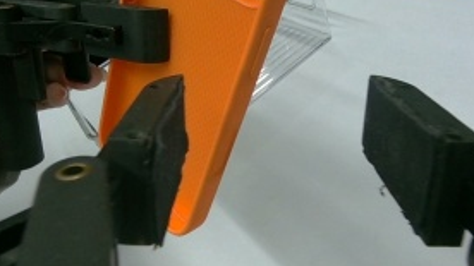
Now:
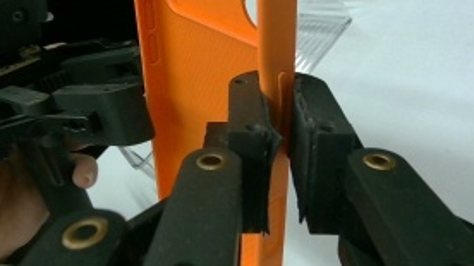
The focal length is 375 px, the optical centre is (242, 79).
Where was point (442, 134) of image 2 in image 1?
hidden
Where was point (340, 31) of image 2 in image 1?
[318, 46]
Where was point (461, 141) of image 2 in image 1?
hidden
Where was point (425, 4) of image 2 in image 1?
[402, 42]
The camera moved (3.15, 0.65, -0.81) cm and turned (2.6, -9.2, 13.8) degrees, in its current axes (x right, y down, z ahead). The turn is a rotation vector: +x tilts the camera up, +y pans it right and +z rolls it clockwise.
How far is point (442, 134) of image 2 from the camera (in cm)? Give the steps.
Match in image 1: hidden, so can't triangulate
Estimated depth ≈ 24.3 cm
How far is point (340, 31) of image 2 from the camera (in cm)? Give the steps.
Match in image 1: (318, 46)
Lens distortion: small
With the camera's turn undone = (318, 46) rotated by (-2.6, 9.2, -13.8) degrees = (374, 37)
Disparity in x = 374 − 340 = 34 px
Pixels from centre = 374 − 242 = 132 px
Depth = (focal length × move right − pixels from centre × move ahead) ÷ disparity = (375 × 3.15 − 132 × (-0.81)) ÷ 34 = (1181.25 − (-106.92)) ÷ 34 = 1288.17 ÷ 34 = 37.9 cm
